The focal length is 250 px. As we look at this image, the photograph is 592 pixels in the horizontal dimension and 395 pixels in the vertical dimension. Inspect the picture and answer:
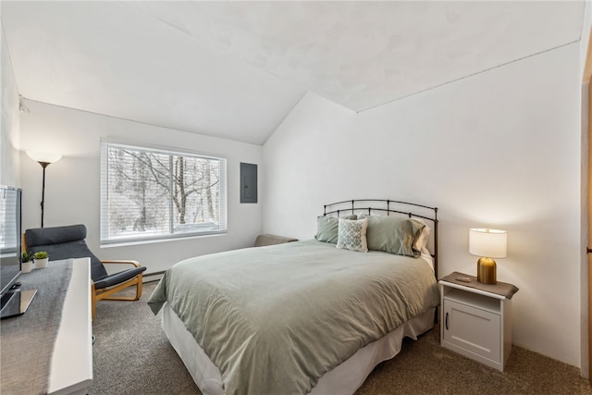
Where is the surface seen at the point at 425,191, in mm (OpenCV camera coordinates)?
(1416, -71, 2762)

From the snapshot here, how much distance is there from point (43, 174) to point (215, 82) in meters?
2.32

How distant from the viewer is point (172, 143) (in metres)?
3.97

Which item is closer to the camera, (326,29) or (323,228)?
(326,29)

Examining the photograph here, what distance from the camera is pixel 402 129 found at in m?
2.96

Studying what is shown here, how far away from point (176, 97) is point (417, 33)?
3015 millimetres

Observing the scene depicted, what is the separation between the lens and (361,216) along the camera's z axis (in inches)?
118

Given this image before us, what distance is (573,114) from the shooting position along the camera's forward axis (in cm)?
195

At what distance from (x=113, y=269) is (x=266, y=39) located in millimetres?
3457

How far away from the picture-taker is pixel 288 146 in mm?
4496

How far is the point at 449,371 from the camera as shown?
186 centimetres

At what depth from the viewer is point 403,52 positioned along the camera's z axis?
2.10 meters

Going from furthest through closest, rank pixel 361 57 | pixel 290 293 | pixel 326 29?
1. pixel 361 57
2. pixel 326 29
3. pixel 290 293

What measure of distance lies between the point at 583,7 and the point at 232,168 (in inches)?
171

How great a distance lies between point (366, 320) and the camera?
1623 mm

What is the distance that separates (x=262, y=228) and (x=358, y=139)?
266cm

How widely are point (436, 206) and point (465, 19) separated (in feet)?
5.42

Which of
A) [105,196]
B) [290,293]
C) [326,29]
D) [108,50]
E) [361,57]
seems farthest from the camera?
[105,196]

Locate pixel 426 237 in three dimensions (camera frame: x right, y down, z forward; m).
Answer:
(1.38, 0.42, 2.66)

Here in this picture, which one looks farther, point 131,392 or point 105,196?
point 105,196

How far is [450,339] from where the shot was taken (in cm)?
211

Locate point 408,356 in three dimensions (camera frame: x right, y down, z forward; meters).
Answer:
(0.90, 1.27, 2.03)

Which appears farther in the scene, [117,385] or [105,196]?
[105,196]
